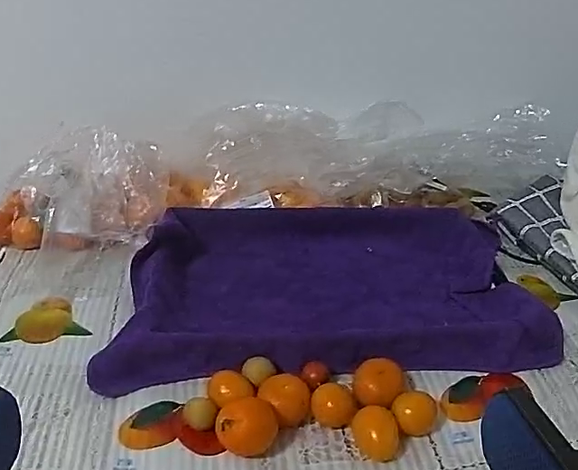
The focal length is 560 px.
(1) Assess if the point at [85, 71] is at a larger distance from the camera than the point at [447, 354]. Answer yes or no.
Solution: yes
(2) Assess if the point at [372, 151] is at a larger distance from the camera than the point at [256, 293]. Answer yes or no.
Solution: yes
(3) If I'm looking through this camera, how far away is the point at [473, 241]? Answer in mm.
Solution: 567 millimetres
